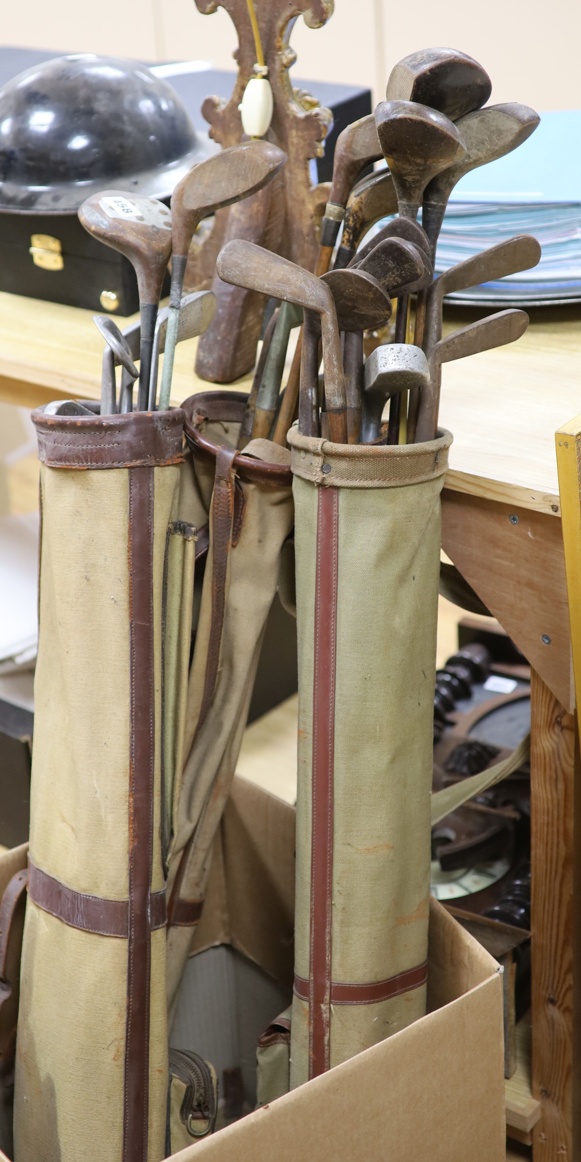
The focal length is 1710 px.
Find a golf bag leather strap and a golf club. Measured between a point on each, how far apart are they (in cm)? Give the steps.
Golf bag leather strap: at (322, 772), depth ≈ 170.3 cm
Golf club: at (202, 202), depth ≈ 167.1 cm
Offset in the image plane ≈ 57.2 cm
Depth offset = 170.3 − 167.1 = 3.2 cm
Total distance = √(offset in the image plane² + depth offset²) = √(57.2² + 3.2²) = 57.3 cm
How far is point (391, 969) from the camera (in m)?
1.757
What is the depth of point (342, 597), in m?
1.659
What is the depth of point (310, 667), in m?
1.697
